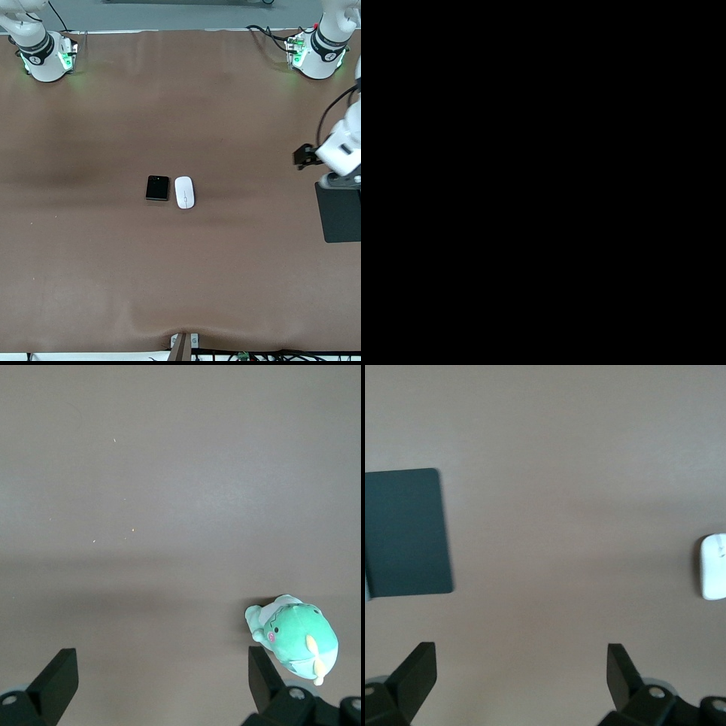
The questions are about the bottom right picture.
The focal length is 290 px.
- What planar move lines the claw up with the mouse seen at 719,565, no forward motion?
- right: 302 mm / up: 8 mm
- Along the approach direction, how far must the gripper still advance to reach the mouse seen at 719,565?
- 307 mm
